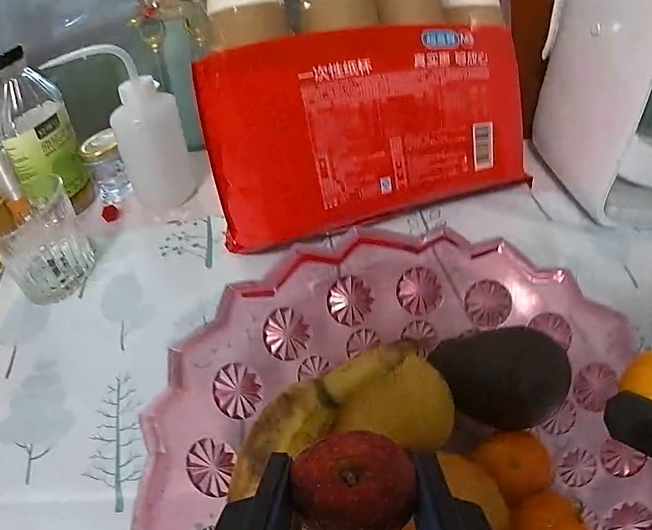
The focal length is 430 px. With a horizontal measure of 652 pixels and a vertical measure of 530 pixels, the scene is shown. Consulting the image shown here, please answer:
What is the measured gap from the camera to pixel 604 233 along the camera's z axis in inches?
14.40

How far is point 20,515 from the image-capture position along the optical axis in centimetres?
19.2

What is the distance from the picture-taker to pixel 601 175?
332mm

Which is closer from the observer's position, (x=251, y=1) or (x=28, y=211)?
(x=251, y=1)

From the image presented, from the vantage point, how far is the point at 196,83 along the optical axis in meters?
0.27

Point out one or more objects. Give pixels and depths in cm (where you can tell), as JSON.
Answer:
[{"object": "pink glass fruit plate", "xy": [384, 298]}, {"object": "yellow pear", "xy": [405, 399], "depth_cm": 17.9}, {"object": "red apple", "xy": [352, 487], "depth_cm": 8.8}, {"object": "dark avocado", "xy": [502, 378], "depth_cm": 19.3}]

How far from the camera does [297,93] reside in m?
0.28

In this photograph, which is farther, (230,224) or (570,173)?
(570,173)

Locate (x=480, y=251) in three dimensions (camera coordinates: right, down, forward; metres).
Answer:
(0.092, -0.010, 0.246)

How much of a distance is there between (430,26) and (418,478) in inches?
12.41

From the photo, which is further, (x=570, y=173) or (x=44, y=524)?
(x=570, y=173)

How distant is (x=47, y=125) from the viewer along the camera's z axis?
13.01 inches

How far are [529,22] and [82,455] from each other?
1.892 ft

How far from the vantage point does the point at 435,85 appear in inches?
12.12

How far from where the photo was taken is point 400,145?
318mm

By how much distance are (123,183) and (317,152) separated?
0.22 m

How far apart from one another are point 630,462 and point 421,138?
26.7 centimetres

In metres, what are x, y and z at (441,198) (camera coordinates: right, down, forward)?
(0.096, -0.059, 0.354)
